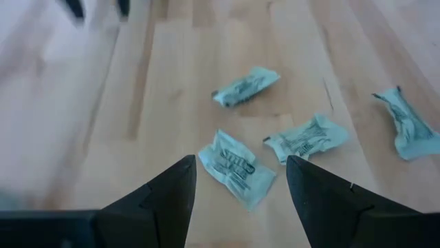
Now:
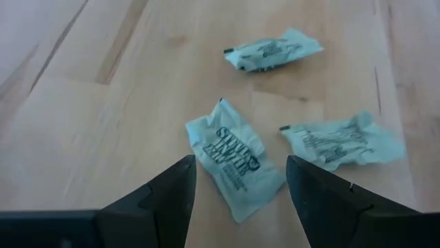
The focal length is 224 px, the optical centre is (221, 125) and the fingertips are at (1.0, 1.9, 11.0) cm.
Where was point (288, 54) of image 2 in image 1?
[257, 85]
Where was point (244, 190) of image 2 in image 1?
[248, 189]
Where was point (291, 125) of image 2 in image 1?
[270, 135]
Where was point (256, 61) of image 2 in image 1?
[236, 97]
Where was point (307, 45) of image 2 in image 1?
[269, 76]
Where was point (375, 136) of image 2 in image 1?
[330, 129]
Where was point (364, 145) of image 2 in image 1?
[324, 137]
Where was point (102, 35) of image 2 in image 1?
[122, 103]
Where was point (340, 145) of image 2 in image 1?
[307, 141]
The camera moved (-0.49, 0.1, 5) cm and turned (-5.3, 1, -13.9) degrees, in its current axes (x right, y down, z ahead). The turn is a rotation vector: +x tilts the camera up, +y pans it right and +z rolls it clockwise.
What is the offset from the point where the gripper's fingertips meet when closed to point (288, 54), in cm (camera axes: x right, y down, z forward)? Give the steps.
Same point in image 1: (257, 85)
Lens distortion: small
With the camera's turn undone = (257, 85) rotated by (5.3, -1, 13.9) degrees = (265, 73)
Disparity in x = 265 − 288 = -23 px
Pixels from centre = 265 − 221 = 44 px
Depth = (focal length × move right − pixels from centre × move ahead) / disparity = (224 × (-0.49) − 44 × 5) / (-23) = (-109.76 − 220) / (-23) = -329.76 / (-23) = 14.3 cm
Right of the camera = (x − centre x) × depth / focal length = (288 − 221) × 14.3 / 224 = 4.3 cm
Down from the camera = (y − centre y) × depth / focal length = (54 − 125) × 14.3 / 224 = -4.5 cm
Offset = (right, down, depth) − fingertips = (4.3, -4.5, 14.3) − (1.0, 1.9, 11.0) = (3.3, -6.4, 3.3) cm
Between the fingers? no
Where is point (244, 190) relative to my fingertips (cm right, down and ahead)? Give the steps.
Same point in image 1: (248, 189)
Lens distortion: small
With the camera's turn undone = (248, 189) rotated by (5.3, -1, 13.9) degrees = (230, 171)
Disparity in y = 171 − 190 = -19 px
Pixels from centre = 171 − 125 = 46 px
Depth = (focal length × move down − pixels from centre × move ahead) / disparity = (224 × 0.1 − 46 × 5) / (-19) = (22.4 − 230) / (-19) = -207.6 / (-19) = 10.9 cm
Right of the camera = (x − centre x) × depth / focal length = (244 − 221) × 10.9 / 224 = 1.1 cm
Down from the camera = (y − centre y) × depth / focal length = (190 − 125) × 10.9 / 224 = 3.2 cm
Offset = (right, down, depth) − fingertips = (1.1, 3.2, 10.9) − (1.0, 1.9, 11.0) = (0.1, 1.3, -0.1) cm
Between the fingers? maybe
